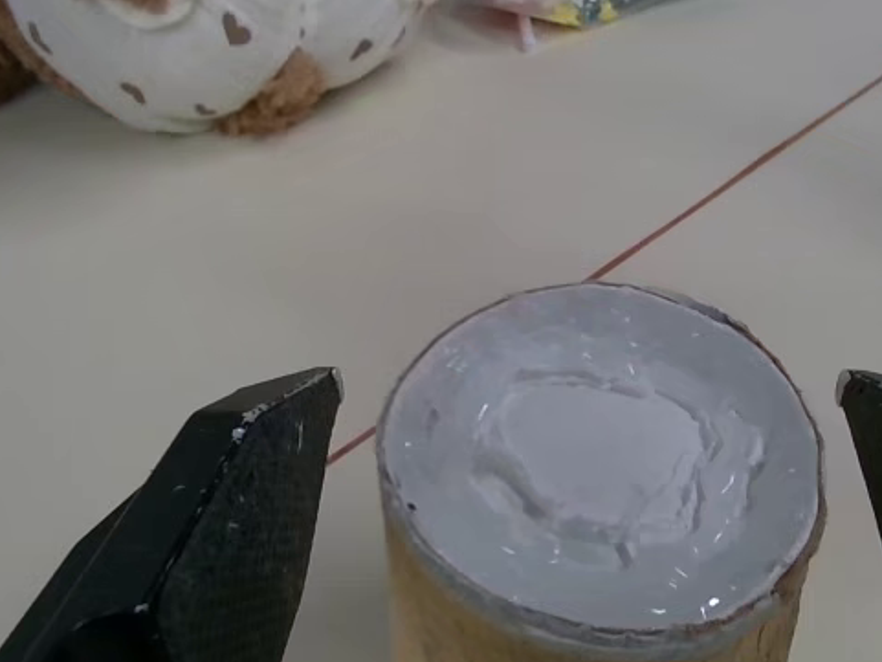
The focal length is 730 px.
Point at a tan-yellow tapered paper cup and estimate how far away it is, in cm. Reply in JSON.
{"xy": [598, 452], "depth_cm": 8.3}
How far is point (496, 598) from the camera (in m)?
0.071
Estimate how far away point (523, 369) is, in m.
0.092
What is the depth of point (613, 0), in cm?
36.5
